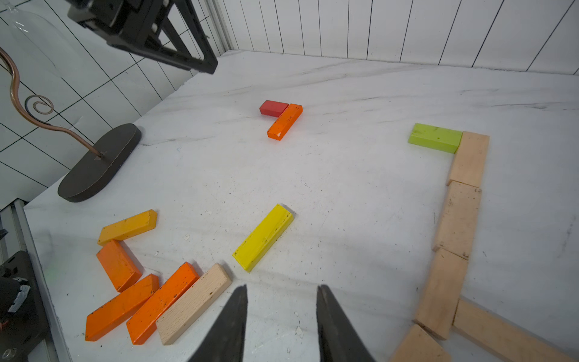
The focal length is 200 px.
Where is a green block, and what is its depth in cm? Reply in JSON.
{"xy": [441, 138], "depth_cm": 28.9}
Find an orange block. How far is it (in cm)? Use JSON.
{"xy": [113, 313], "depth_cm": 25.4}
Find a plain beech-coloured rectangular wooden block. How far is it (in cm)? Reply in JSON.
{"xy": [214, 282], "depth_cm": 24.8}
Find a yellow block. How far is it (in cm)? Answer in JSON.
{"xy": [260, 240], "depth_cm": 26.6}
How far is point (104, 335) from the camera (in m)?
0.25
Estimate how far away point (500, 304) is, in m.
0.19
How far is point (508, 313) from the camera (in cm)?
18.2
